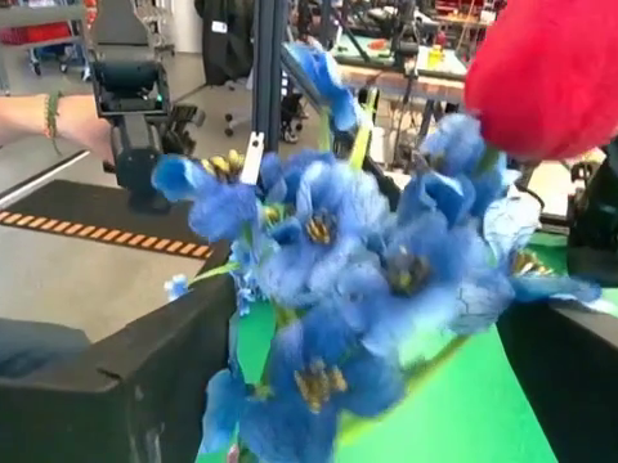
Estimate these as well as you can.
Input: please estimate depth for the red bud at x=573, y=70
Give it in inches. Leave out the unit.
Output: 3.1
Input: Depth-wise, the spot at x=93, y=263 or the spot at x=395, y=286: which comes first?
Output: spot at x=395, y=286
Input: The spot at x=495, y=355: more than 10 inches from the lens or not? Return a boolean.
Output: true
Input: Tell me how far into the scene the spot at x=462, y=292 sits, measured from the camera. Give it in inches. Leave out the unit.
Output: 3.5
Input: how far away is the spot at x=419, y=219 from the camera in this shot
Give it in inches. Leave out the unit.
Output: 3.7
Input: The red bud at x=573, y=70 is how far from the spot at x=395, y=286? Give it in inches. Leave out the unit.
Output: 2.2
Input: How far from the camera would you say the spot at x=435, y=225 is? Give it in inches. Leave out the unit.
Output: 3.6
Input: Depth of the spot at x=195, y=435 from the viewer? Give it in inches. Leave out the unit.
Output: 3.3
